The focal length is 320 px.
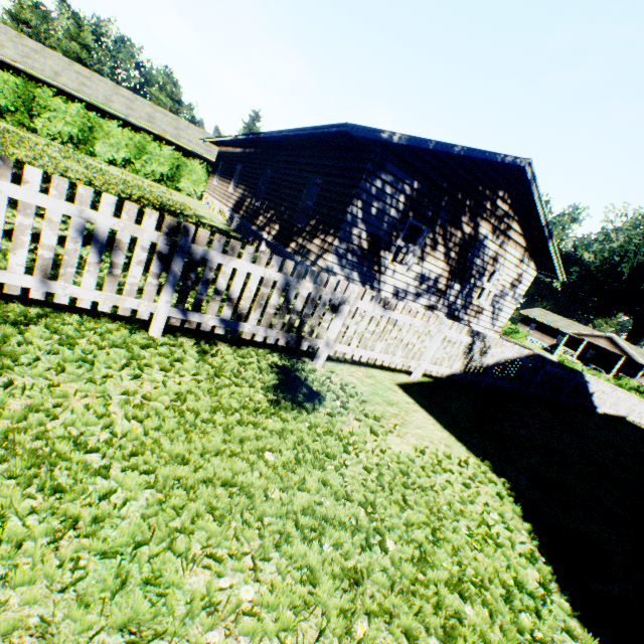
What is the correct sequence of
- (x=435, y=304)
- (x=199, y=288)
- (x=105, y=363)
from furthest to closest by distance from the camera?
(x=435, y=304), (x=199, y=288), (x=105, y=363)

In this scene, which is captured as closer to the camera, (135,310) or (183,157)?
(135,310)

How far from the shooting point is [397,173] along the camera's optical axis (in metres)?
8.91

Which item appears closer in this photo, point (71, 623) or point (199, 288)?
point (71, 623)

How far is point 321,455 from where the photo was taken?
323 cm

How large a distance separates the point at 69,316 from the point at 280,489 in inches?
117

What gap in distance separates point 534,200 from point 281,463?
12692 millimetres

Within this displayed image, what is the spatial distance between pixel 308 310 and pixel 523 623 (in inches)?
149

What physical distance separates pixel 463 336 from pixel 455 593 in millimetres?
5101

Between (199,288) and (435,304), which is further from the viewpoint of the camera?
(435,304)

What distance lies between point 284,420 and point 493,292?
1262cm

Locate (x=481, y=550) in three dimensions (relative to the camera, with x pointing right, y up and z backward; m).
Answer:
(1.45, -2.07, -2.92)

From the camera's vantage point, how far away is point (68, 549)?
1583 millimetres

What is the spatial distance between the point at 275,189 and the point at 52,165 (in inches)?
325

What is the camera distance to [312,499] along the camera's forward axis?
2588mm

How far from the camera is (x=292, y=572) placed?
2.00m

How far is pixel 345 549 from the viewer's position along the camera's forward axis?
231cm

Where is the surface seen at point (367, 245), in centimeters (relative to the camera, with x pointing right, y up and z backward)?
(135, 227, -948)

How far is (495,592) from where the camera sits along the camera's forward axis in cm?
255

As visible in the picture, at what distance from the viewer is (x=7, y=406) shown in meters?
2.27

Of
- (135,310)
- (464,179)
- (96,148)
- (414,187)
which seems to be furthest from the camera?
(96,148)

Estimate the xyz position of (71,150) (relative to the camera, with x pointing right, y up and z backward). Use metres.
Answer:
(-15.49, 10.63, -19.95)

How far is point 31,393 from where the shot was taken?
245cm
